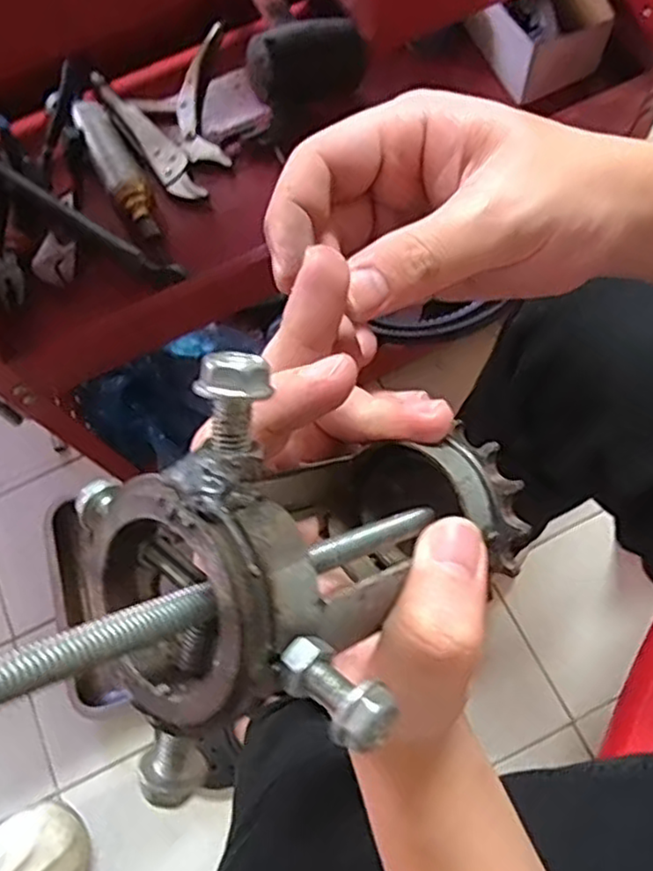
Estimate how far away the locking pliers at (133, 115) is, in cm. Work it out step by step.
Edge pixels: (220, 23), (187, 201)
Physical size across the line of sight ≈ 18.6 cm
Size in the image = sqrt((220 - 187)^2 + (201 - 23)^2) = 181 px
Focal length ≈ 690 px
Depth = focal length * physical size / size in the image = 690 * 18.6 / 181 = 70.9 cm
